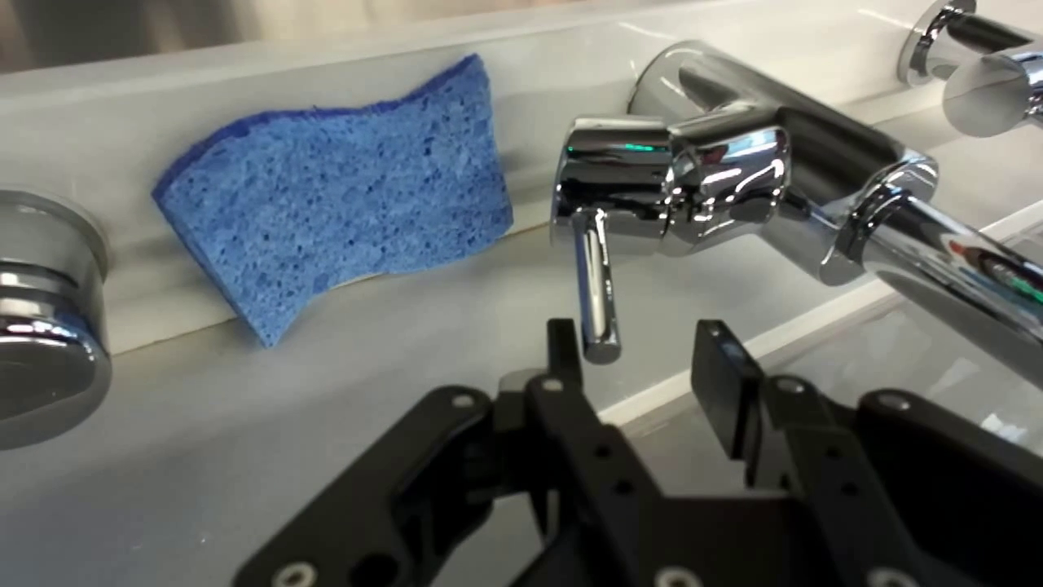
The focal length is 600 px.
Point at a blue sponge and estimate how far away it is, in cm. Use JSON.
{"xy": [316, 198], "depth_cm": 19.0}
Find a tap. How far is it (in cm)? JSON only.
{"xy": [729, 160], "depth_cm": 20.0}
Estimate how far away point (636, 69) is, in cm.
25.2
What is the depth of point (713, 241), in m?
0.214
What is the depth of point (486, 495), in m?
0.120
